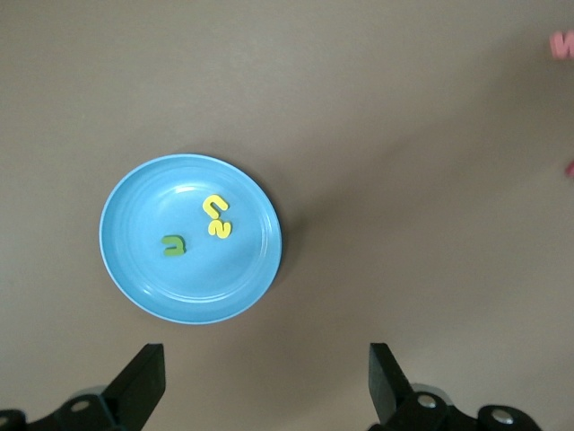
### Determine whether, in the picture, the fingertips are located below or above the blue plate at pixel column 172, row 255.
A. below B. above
A

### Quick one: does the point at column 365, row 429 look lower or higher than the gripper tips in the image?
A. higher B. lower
B

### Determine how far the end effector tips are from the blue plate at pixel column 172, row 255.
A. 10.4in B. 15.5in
A

